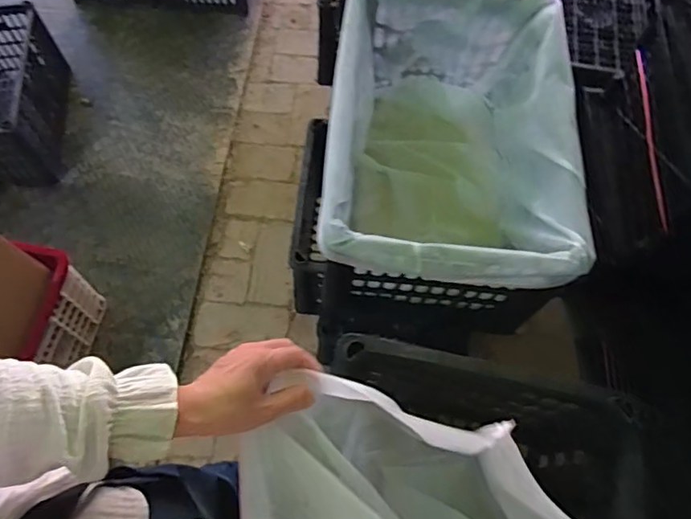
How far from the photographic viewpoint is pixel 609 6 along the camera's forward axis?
57.11 inches

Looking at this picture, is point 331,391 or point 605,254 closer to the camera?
point 331,391

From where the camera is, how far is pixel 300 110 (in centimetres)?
157.5

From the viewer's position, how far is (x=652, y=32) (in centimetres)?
111.9

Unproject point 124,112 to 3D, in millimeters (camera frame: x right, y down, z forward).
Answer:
(-671, -447, 1560)

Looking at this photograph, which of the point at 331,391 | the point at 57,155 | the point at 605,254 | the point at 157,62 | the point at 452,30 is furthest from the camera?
the point at 157,62

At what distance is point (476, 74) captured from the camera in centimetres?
90.6

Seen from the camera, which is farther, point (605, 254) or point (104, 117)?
point (104, 117)

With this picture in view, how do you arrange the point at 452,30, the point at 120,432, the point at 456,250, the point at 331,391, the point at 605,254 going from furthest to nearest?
the point at 605,254, the point at 452,30, the point at 456,250, the point at 331,391, the point at 120,432

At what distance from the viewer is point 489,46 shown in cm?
84.7

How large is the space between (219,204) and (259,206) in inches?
4.37

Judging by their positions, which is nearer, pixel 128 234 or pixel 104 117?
pixel 128 234

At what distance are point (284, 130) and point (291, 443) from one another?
3.919 feet

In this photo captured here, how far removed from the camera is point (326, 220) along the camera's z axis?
2.004 ft

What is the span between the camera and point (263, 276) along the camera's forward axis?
1.404m

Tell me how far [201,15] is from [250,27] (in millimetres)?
169

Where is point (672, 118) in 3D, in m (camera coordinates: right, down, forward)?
(0.629, -0.276, 1.043)

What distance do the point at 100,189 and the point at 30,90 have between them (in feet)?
1.013

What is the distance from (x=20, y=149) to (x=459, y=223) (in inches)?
43.96

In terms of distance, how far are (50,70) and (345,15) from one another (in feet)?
3.952

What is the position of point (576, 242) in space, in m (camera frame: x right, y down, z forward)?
(0.260, -0.022, 0.625)

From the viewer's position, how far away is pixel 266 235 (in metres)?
1.441

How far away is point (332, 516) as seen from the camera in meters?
0.503
